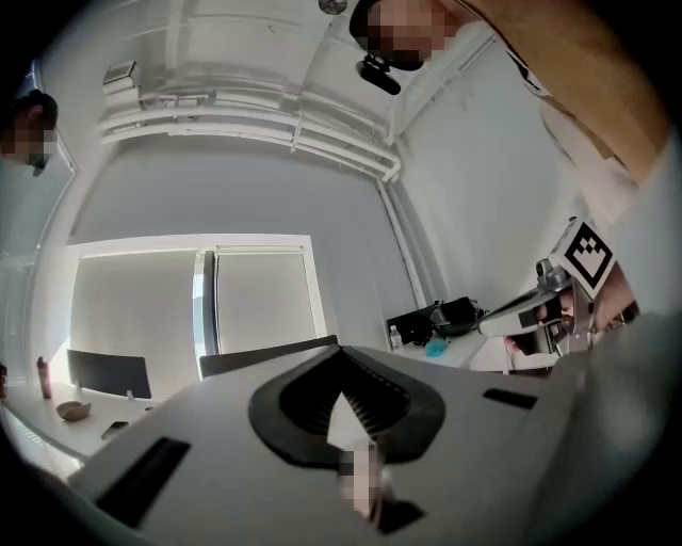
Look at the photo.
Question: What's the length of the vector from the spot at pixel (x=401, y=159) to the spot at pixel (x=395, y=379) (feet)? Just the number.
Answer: 9.7

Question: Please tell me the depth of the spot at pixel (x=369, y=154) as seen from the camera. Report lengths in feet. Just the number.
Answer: 5.8

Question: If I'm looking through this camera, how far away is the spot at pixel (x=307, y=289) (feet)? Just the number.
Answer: 4.2

